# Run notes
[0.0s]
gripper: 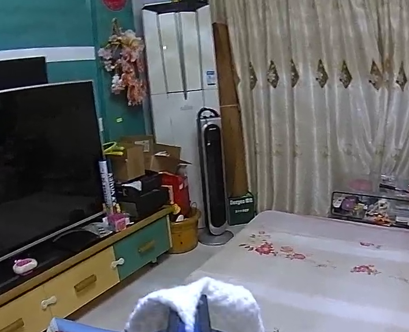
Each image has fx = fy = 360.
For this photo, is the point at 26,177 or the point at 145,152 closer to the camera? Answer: Closer: the point at 26,177
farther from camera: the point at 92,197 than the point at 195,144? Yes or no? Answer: No
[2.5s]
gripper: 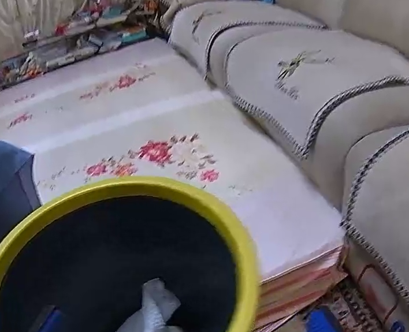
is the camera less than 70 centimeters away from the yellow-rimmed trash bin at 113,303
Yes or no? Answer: Yes
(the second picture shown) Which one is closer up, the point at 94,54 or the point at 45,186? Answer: The point at 45,186 sits closer.
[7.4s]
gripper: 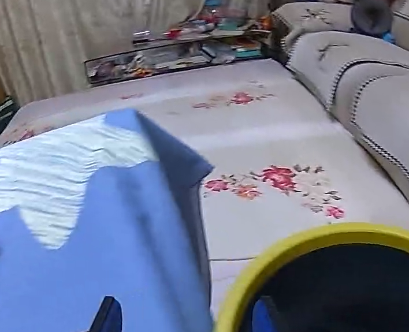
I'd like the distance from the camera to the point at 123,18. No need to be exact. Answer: It's about 261 centimeters away.
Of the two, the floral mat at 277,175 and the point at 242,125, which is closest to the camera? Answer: Going with the floral mat at 277,175.
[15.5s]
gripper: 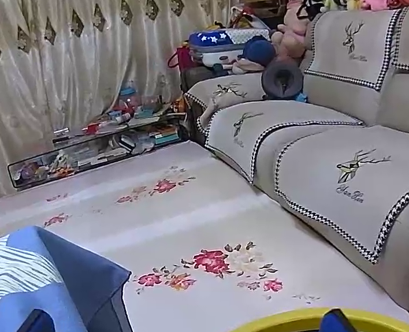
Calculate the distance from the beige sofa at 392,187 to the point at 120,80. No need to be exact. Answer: Looks like 229 centimeters.
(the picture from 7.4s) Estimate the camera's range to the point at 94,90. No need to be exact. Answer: 239 centimeters.
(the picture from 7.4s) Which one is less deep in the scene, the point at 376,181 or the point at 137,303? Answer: The point at 137,303 is nearer the lens.
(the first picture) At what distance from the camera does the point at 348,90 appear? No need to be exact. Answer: About 262 centimeters from the camera.
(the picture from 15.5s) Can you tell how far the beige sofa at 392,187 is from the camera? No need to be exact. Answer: Its depth is about 85 centimeters.
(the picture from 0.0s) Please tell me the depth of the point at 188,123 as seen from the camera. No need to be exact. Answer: The point at 188,123 sits about 273 centimeters away.
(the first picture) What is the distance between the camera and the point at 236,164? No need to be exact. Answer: Maybe 298 centimeters.
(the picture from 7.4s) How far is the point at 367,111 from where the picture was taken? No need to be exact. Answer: It's roughly 118 centimeters from the lens.
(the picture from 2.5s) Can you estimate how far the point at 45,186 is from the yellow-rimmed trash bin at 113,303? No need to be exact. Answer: Roughly 91 centimeters in a straight line.
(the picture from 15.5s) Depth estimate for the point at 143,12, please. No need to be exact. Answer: That's 258 centimeters.
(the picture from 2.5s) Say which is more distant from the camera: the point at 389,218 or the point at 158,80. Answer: The point at 158,80, by depth.
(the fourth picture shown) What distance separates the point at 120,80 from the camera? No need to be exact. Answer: Roughly 270 centimeters.
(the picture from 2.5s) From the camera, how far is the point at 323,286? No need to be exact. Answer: Roughly 90 centimeters from the viewpoint.
